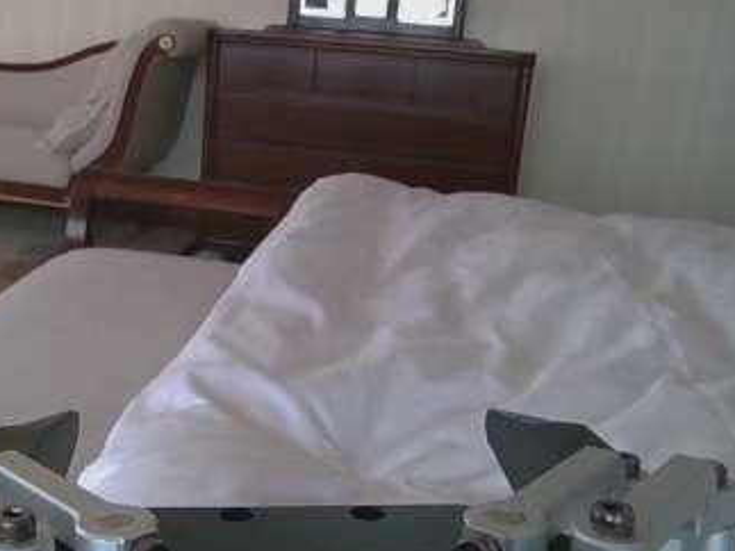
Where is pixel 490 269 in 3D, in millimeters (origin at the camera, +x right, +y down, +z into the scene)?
(161, -9, 1242)

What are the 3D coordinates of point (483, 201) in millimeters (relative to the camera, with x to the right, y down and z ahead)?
(205, -135, 1659)

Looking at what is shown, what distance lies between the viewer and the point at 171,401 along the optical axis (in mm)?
674

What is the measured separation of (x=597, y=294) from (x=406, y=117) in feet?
7.08

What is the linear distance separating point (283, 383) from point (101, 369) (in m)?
0.56

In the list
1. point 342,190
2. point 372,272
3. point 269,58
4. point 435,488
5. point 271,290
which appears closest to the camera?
point 435,488

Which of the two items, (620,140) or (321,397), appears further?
(620,140)

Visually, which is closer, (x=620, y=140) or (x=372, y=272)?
(x=372, y=272)

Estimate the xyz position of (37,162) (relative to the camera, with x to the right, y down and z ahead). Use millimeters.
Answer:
(-1186, -405, 3091)

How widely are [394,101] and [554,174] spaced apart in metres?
0.86

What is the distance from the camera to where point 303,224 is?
1.32 m

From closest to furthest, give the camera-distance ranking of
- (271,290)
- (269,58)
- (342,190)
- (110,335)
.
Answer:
(271,290) → (110,335) → (342,190) → (269,58)

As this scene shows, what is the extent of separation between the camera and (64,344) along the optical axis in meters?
1.26

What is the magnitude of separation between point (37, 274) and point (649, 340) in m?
1.06

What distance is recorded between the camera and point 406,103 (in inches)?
126.37

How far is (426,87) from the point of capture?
3194 millimetres

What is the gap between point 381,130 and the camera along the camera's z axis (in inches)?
127.45

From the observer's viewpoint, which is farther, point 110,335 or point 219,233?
point 219,233

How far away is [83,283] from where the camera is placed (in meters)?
1.56

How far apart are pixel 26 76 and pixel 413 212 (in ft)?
8.76

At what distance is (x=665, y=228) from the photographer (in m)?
1.63

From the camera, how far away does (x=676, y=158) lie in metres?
3.71

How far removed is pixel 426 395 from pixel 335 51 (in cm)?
254.4
